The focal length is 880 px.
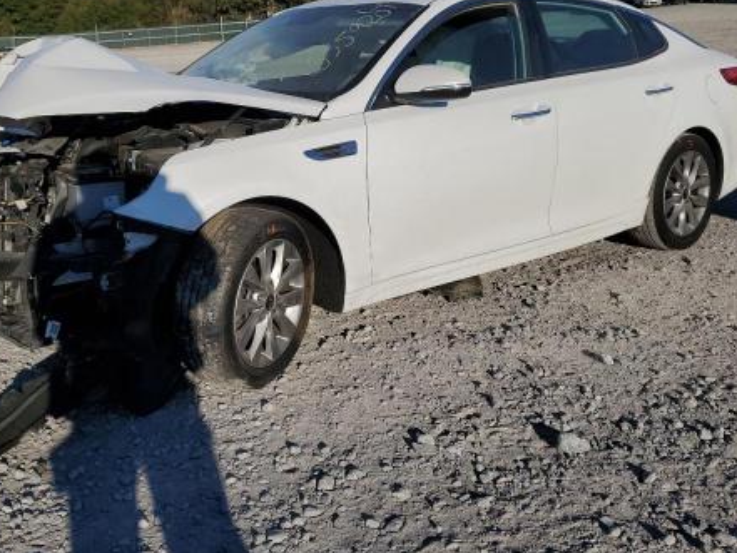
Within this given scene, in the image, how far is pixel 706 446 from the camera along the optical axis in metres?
3.46

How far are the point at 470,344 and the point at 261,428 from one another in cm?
128

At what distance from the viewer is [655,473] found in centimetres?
327

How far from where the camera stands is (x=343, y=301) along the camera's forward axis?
4170mm

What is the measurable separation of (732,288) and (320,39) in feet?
9.07

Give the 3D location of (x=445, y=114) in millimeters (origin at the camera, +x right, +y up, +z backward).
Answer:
(377, 800, -4352)

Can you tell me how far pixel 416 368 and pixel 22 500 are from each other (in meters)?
1.85

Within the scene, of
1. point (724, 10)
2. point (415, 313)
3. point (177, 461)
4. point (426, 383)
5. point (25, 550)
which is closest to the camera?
point (25, 550)

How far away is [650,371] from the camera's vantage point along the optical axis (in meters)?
4.13

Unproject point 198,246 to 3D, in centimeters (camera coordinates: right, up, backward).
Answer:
(-70, 12, -359)

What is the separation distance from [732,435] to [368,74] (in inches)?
88.2

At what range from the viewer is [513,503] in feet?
10.2

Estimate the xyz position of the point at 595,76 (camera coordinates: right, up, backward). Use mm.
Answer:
(1308, 1158, -5132)

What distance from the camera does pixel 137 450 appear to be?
3.46 meters

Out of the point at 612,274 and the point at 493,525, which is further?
the point at 612,274

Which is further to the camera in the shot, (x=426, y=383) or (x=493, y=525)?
(x=426, y=383)

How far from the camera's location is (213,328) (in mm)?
3600

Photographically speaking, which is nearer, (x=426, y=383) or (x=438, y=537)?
(x=438, y=537)

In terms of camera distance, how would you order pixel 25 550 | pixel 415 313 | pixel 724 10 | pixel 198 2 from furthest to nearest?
1. pixel 198 2
2. pixel 724 10
3. pixel 415 313
4. pixel 25 550

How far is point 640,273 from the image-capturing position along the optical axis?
551 centimetres

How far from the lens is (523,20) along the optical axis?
4.92 metres

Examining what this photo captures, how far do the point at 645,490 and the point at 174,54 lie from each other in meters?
42.4

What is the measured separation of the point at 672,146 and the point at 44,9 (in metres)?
71.9
